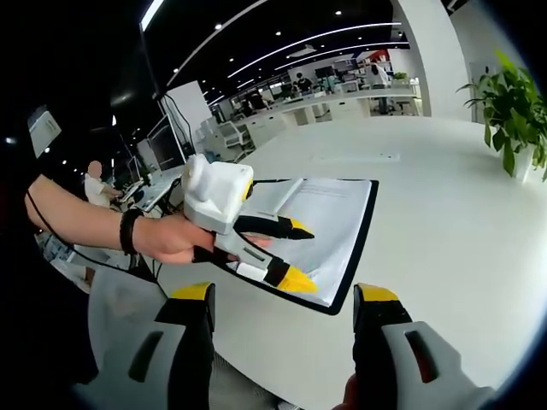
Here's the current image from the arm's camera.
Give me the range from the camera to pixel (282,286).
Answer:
That's 7.4 in.
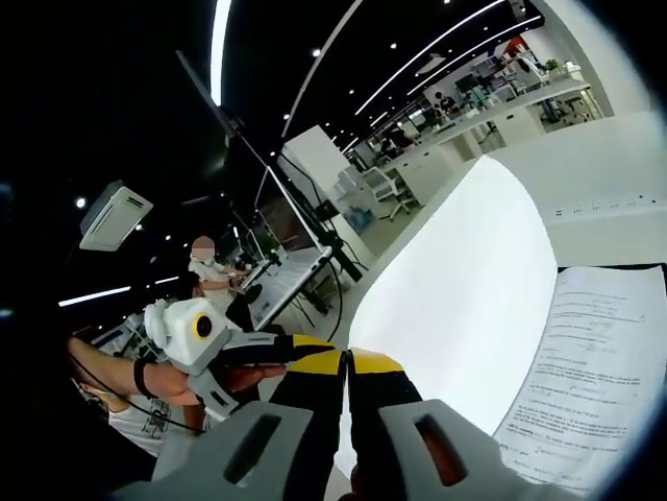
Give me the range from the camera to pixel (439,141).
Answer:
That's 84.5 in.
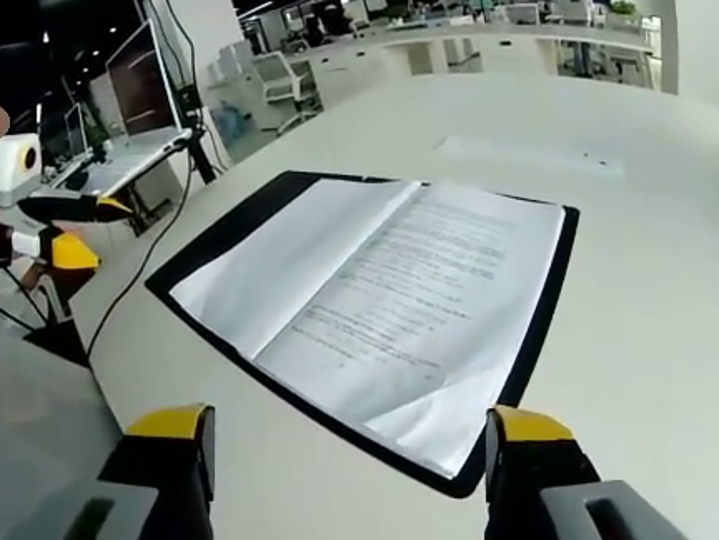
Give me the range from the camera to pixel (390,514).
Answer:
That's 6.8 in.
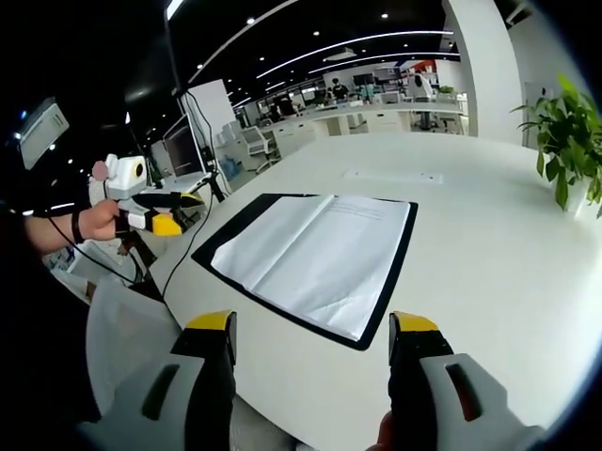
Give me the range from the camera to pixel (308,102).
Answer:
That's 184.4 in.
